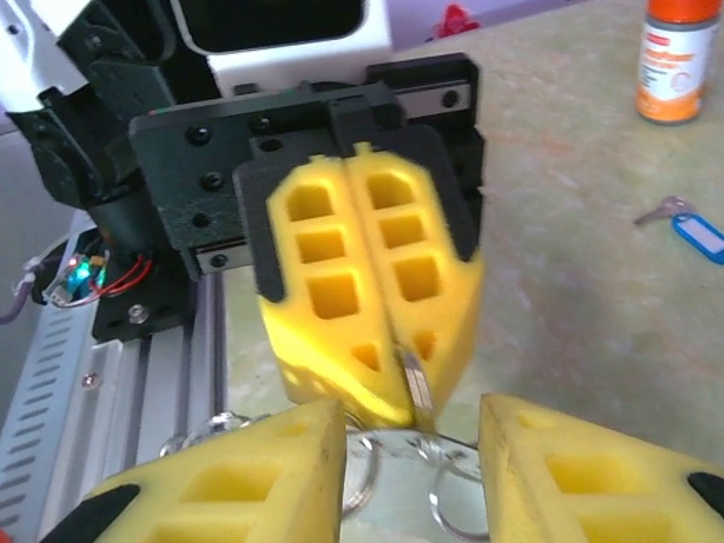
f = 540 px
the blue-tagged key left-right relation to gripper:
right
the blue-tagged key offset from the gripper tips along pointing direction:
242 mm
